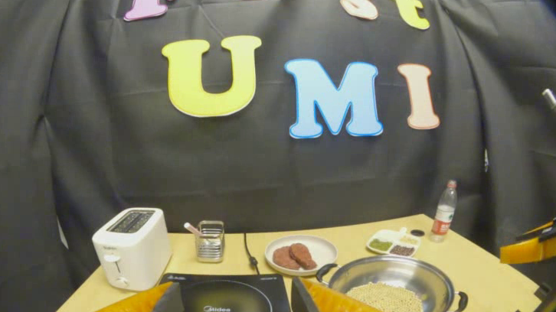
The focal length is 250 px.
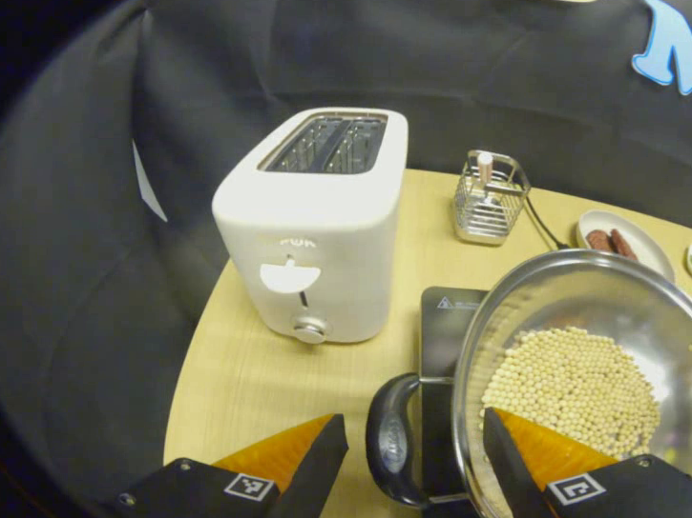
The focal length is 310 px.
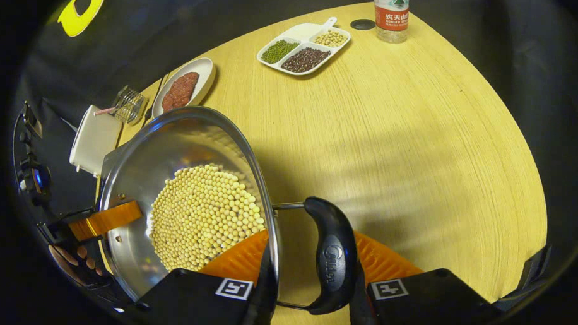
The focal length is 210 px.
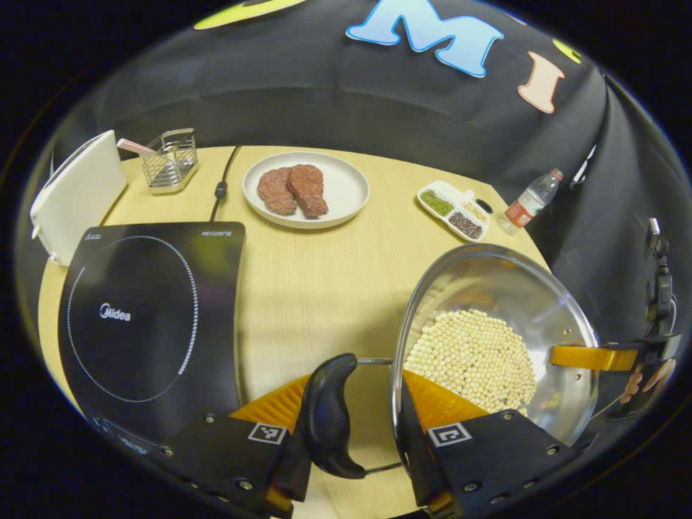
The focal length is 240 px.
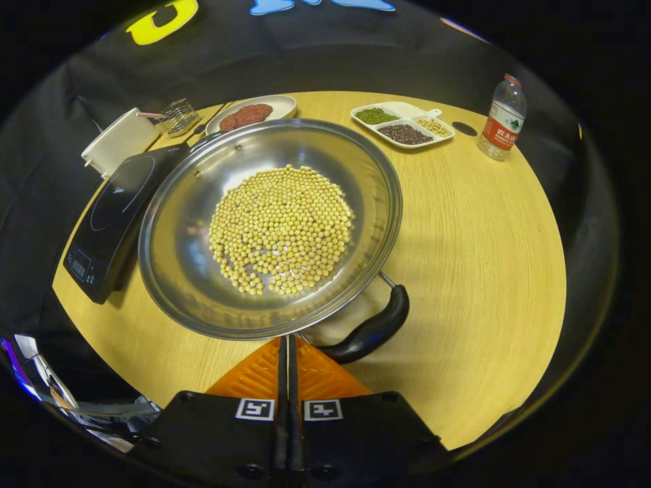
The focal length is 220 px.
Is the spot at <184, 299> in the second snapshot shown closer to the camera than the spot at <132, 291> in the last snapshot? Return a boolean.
false

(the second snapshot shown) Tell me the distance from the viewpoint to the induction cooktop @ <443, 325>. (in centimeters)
~25.4 cm

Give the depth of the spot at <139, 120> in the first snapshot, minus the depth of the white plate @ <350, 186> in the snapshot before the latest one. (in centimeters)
34.9 cm

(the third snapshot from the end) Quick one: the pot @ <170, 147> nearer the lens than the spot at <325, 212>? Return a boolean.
false

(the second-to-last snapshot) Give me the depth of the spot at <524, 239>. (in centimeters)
~49.1 cm

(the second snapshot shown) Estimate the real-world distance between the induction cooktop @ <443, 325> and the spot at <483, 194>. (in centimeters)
~21.1 cm

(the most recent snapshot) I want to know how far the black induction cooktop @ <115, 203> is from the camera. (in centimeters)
~25.0 cm

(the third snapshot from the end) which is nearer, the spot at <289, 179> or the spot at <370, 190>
the spot at <370, 190>

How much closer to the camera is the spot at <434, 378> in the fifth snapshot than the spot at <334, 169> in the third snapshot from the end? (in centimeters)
8.5 cm

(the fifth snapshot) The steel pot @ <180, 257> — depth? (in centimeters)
~19.1 cm

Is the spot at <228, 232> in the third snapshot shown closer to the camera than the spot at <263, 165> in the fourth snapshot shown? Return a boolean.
true

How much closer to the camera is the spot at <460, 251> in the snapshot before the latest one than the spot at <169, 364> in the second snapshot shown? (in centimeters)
33.6 cm

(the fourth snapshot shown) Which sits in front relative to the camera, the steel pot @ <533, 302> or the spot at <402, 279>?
the steel pot @ <533, 302>

